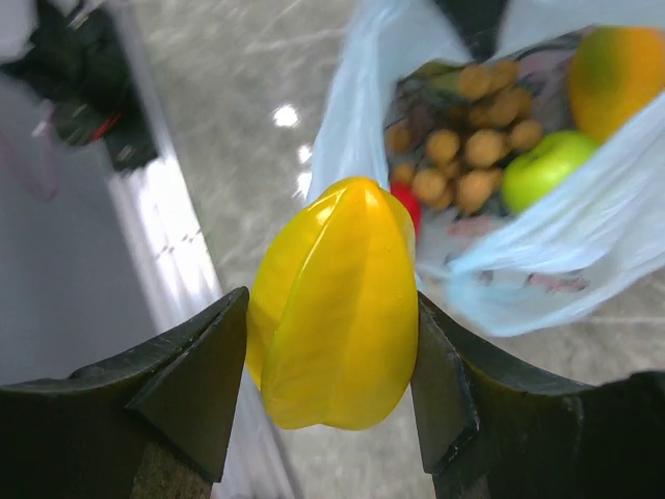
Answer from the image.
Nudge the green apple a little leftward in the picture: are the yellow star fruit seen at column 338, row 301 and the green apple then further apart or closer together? closer together
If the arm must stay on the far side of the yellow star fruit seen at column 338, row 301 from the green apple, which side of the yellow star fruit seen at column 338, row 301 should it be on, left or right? left
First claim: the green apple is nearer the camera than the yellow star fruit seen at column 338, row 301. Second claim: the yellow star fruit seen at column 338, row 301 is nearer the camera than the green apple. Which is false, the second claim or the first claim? the first claim
